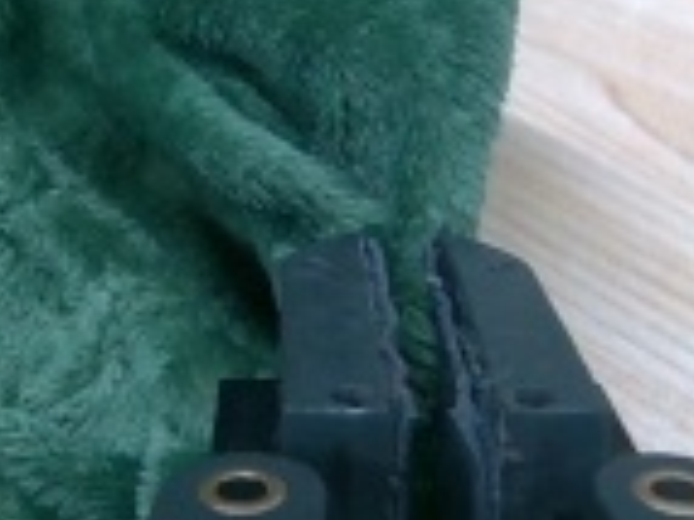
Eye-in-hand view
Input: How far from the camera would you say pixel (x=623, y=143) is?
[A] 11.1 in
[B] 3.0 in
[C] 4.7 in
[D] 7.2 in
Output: D
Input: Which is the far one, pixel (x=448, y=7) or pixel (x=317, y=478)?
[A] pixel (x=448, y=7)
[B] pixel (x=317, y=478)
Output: A
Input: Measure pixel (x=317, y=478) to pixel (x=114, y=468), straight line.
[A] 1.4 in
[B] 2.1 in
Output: A
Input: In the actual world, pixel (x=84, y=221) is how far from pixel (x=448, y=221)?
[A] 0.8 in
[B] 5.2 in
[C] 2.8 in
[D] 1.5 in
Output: D
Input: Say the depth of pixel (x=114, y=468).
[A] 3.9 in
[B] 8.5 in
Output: A
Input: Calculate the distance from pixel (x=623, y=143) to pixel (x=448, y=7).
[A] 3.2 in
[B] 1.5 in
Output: A
